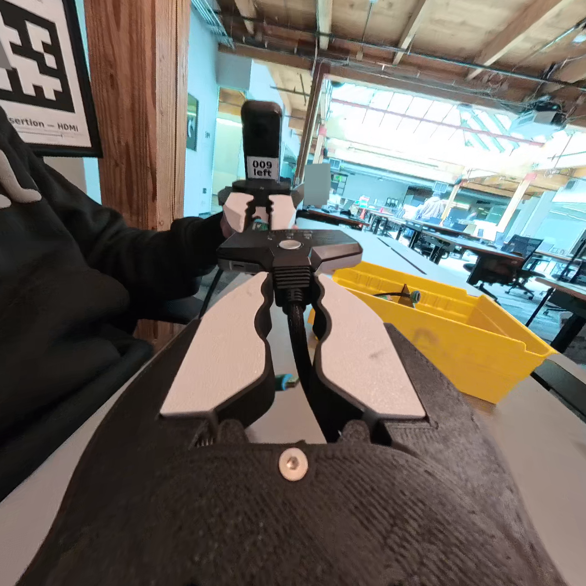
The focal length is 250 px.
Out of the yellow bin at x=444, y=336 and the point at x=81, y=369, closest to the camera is the point at x=81, y=369.
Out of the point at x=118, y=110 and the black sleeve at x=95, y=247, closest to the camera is the black sleeve at x=95, y=247.
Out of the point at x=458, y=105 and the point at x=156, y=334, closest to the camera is the point at x=156, y=334.
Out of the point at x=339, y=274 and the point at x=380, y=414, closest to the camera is the point at x=380, y=414.
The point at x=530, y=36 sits 3300 millimetres from the camera.
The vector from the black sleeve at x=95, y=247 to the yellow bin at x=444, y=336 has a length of 487 millimetres.
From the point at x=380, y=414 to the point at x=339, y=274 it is 482 millimetres.
